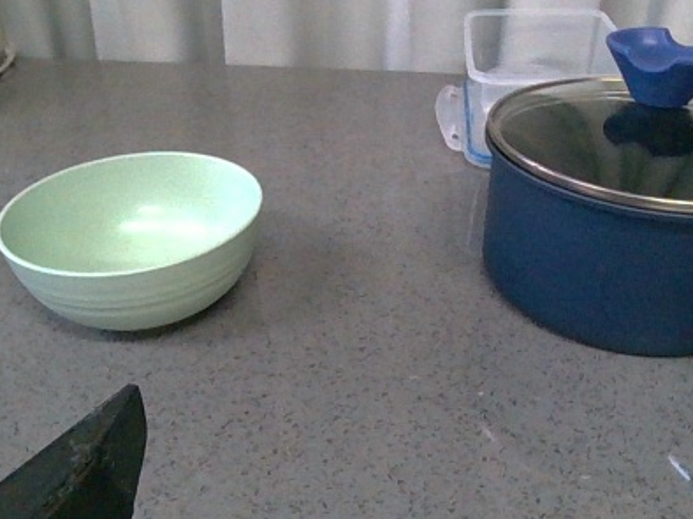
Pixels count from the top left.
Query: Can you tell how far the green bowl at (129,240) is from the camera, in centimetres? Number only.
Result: 42.3
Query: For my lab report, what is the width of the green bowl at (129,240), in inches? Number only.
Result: 4.8
